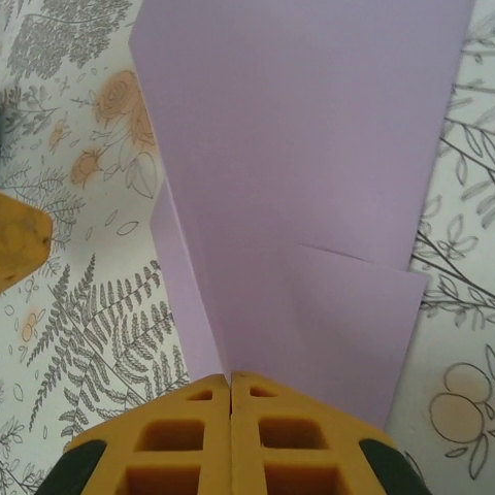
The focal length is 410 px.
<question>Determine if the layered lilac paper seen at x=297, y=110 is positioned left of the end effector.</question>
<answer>nope</answer>
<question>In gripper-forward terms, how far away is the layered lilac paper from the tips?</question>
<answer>0.061 metres</answer>
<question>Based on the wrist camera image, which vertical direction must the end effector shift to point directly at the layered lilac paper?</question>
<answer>up</answer>
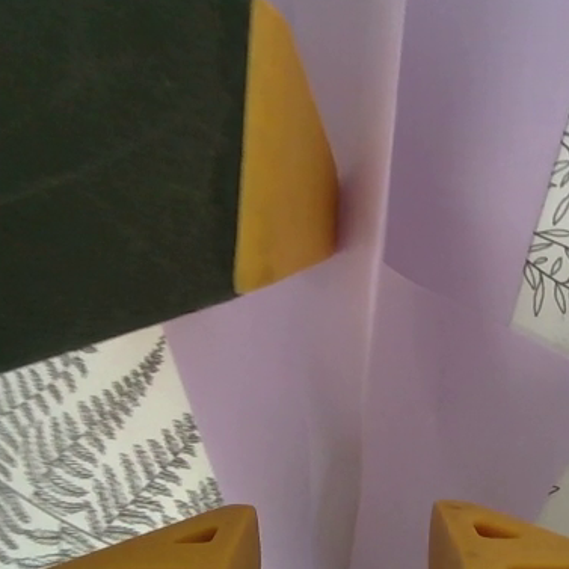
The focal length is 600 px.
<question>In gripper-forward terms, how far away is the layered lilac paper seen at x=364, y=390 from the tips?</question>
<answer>0.036 metres</answer>
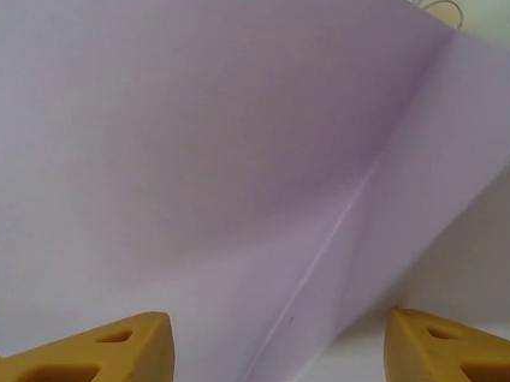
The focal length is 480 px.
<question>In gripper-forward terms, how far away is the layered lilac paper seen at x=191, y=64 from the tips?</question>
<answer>0.035 metres</answer>
